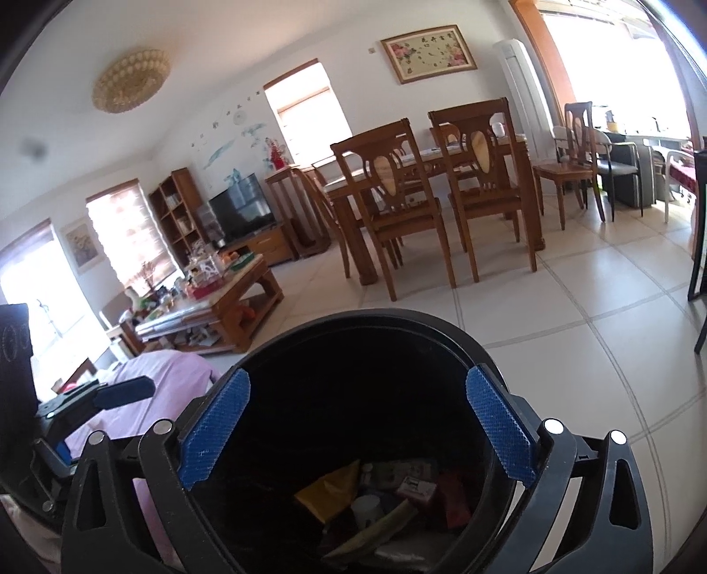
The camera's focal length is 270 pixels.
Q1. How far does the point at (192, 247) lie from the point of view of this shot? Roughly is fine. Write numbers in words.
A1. three hundred eighty-six centimetres

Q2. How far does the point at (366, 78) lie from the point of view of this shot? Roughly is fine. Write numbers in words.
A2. two hundred fifty-four centimetres

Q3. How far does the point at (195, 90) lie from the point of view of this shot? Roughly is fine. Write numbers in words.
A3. two hundred forty centimetres

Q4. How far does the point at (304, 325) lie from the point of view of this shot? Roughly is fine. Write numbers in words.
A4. twenty-nine centimetres

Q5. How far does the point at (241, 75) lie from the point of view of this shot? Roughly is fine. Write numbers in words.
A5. two hundred fifty-nine centimetres

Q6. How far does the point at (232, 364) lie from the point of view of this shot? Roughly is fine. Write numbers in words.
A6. one hundred seventy-eight centimetres

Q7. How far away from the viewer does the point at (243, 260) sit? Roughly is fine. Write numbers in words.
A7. two hundred thirteen centimetres

